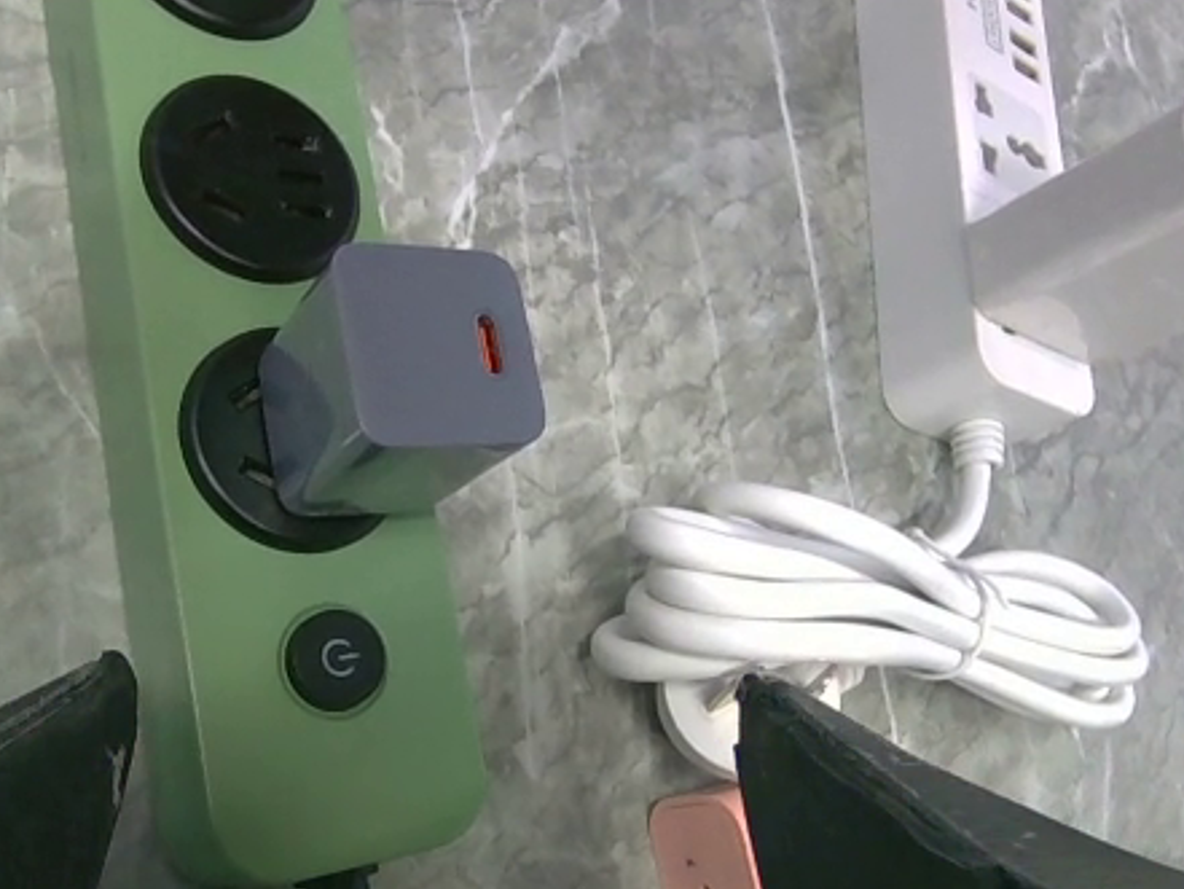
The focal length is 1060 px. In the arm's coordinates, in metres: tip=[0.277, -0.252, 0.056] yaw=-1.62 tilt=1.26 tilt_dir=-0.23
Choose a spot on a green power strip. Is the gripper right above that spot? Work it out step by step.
Green power strip: pixel (277, 790)
Going straight down, the gripper lands at: (387, 710)
Error right in the image: about -0.016 m
Error up in the image: about -0.014 m
Image right, in the arm's axes = (cos(yaw), sin(yaw)) = (cos(-1.62), sin(-1.62)) = (-0.049, -0.999)
Image up, in the arm's axes = (-sin(yaw), cos(yaw)) = (0.999, -0.049)
Move = error right * image right + error up * image up = -0.016 * (-0.049, -0.999) + (-0.014) * (0.999, -0.049) = (-0.013, 0.017) m
New position = tip + move = (0.277, -0.252) + (-0.013, 0.017) = (0.264, -0.235) m
Length of the move = sqrt((-0.013)^2 + 0.017^2) = 0.021 m
Lined up (within 0.02 m)? 0.021 >= 0.02, so no
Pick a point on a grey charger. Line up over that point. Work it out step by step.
Grey charger: pixel (398, 380)
Going straight down, the gripper lands at: (387, 710)
Error right in the image: about -0.018 m
Error up in the image: about 0.034 m
Image right, in the arm's axes = (cos(yaw), sin(yaw)) = (cos(-1.62), sin(-1.62)) = (-0.049, -0.999)
Image up, in the arm's axes = (-sin(yaw), cos(yaw)) = (0.999, -0.049)
Move = error right * image right + error up * image up = -0.018 * (-0.049, -0.999) + 0.034 * (0.999, -0.049) = (0.035, 0.016) m
New position = tip + move = (0.277, -0.252) + (0.035, 0.016) = (0.312, -0.236) m
Length of the move = sqrt(0.035^2 + 0.016^2) = 0.038 m
Lined up before the move (within 0.02 m)? 0.038 >= 0.02, so no
